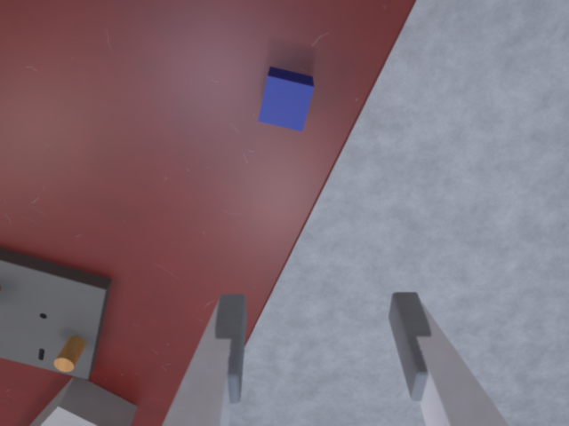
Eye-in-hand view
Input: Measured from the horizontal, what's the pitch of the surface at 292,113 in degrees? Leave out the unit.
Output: 0
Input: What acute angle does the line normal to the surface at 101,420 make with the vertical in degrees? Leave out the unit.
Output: 90
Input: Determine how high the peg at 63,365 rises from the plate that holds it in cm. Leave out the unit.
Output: 2.3
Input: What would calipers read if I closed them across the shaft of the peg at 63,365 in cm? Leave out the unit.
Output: 1.5
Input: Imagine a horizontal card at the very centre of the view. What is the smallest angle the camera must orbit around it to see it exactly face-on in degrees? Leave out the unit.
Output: 29
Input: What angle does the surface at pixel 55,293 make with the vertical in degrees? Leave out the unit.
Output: 90
